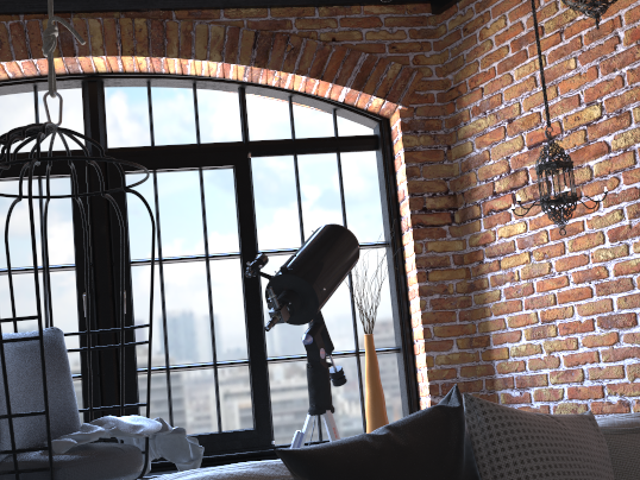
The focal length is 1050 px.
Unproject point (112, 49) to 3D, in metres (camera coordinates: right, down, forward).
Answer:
(-0.96, -0.88, 4.88)

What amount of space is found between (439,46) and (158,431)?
2586 mm

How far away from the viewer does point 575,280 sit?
14.0 ft

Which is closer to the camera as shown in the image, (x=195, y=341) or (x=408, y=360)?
(x=408, y=360)

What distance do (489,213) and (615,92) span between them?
0.96 meters

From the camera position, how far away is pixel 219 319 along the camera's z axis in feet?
139

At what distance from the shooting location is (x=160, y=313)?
42301 millimetres

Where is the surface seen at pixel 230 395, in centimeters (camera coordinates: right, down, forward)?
(-355, 614, 4209)

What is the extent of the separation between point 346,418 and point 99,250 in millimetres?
37808

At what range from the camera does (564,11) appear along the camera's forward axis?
4310 mm

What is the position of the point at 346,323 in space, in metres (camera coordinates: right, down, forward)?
(1.09, 3.38, 42.60)

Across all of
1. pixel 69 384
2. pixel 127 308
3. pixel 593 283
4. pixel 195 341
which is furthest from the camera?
pixel 195 341

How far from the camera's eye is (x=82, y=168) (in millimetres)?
5055

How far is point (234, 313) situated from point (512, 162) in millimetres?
38342

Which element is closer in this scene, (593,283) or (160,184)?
(593,283)

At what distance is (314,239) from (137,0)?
1593 mm

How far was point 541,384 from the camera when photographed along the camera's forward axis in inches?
177

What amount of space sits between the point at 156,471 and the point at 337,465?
2970 mm

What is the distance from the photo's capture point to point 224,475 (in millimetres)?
2158

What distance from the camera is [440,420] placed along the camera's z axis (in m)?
2.21

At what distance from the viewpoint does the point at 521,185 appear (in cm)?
459

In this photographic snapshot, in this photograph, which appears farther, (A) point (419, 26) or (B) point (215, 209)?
(B) point (215, 209)

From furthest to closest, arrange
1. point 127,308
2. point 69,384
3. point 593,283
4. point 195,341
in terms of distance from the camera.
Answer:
point 195,341 > point 127,308 > point 593,283 > point 69,384
